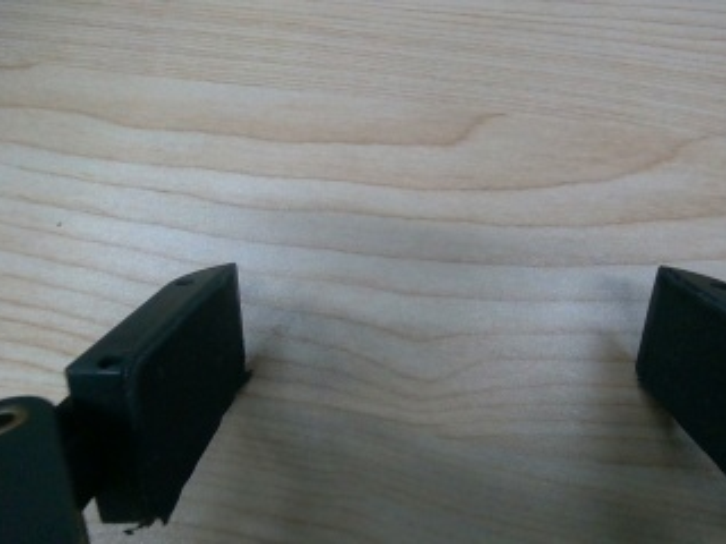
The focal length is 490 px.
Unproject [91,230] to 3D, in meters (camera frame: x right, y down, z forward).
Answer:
(-0.064, -0.010, 0.121)

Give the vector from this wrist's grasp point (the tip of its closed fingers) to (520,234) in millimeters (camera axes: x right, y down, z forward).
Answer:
(21, -15, 1)

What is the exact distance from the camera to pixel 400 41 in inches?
5.74

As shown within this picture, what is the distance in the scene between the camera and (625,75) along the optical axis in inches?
5.30

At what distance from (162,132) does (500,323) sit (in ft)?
0.328

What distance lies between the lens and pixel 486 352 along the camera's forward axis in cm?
10.0

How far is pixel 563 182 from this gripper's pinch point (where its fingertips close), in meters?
0.045

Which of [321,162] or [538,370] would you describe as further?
[321,162]

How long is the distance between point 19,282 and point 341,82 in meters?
0.094

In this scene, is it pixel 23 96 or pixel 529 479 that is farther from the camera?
pixel 23 96

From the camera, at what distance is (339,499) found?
0.090m

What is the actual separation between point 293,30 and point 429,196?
0.073 metres

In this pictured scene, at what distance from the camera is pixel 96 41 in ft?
0.502

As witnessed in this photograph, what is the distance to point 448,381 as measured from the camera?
0.098m

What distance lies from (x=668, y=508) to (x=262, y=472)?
74mm

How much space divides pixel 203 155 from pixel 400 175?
2.02 inches

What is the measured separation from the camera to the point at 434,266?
110 mm

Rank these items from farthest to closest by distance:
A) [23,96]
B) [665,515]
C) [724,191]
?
[23,96] → [724,191] → [665,515]

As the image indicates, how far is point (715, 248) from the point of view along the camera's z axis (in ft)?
0.354

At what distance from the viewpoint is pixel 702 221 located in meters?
0.111

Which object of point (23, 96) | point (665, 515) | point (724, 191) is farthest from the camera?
point (23, 96)

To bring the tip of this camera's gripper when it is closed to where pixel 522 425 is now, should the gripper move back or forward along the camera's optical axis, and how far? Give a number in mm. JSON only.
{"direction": "back", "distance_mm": 18}

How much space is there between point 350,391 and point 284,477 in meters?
0.020

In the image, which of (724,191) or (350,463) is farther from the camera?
(724,191)

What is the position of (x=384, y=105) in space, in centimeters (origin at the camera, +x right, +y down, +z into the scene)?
(0.6, -4.5, 13.4)

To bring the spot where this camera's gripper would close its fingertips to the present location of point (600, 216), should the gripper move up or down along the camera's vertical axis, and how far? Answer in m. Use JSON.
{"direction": "up", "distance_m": 0.020}

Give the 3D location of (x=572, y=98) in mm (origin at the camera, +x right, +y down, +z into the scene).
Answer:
(58, -48, 131)
